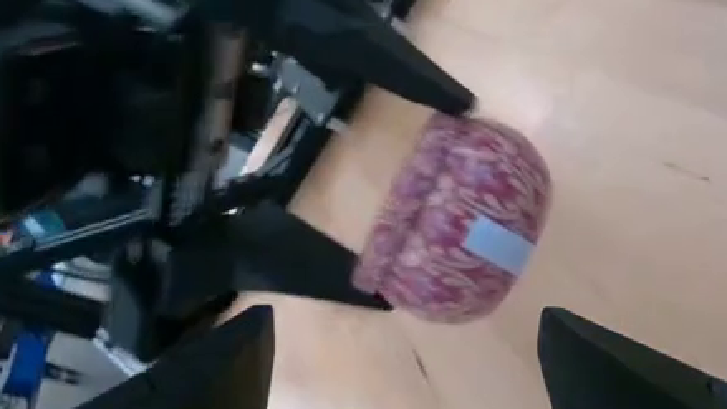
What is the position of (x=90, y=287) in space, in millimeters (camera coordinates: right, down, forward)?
(-292, 88, 566)

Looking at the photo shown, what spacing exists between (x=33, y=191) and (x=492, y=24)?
0.333 metres

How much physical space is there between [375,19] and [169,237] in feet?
0.321

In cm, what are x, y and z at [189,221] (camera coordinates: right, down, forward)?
(-5.9, 0.6, 18.3)

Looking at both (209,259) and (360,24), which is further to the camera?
(209,259)

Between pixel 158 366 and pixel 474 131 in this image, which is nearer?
pixel 158 366

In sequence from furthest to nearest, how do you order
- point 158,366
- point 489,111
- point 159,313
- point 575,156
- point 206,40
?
point 489,111
point 575,156
point 159,313
point 206,40
point 158,366

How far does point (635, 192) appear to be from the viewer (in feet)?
0.810

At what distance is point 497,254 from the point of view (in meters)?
0.141

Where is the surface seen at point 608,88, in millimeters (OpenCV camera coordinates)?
(128, -60, 284)

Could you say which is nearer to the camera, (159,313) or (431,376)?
(159,313)

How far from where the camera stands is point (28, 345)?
384.5 centimetres

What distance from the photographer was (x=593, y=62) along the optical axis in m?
0.301

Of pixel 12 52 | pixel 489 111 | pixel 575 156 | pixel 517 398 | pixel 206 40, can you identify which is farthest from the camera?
pixel 489 111

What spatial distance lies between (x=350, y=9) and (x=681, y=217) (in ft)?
0.553

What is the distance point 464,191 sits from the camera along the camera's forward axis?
139mm

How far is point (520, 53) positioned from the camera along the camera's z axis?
0.355 meters

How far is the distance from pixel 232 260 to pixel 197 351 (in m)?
0.105

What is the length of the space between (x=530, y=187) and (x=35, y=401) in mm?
4466

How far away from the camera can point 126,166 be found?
0.550 feet

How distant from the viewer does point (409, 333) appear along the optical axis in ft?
1.088

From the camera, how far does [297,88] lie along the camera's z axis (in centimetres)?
59.0

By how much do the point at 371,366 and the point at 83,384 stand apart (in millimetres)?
4282
